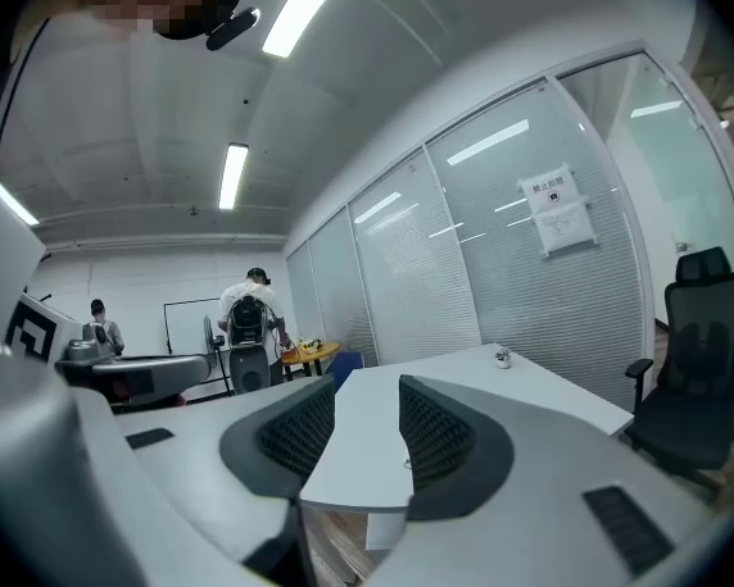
closer to viewer the table at pixel (366,456) vs the spot at (421,271)	The table at pixel (366,456).
3D dist the spot at (377,383) to the table at pixel (366,456)	0.6 meters.
nearer of the spot at (345,383) and the spot at (407,237)	The spot at (345,383).
the spot at (456,263) depth estimate	1.4 meters.
the spot at (530,196) ↔ the spot at (345,383) distance	1.7 meters.
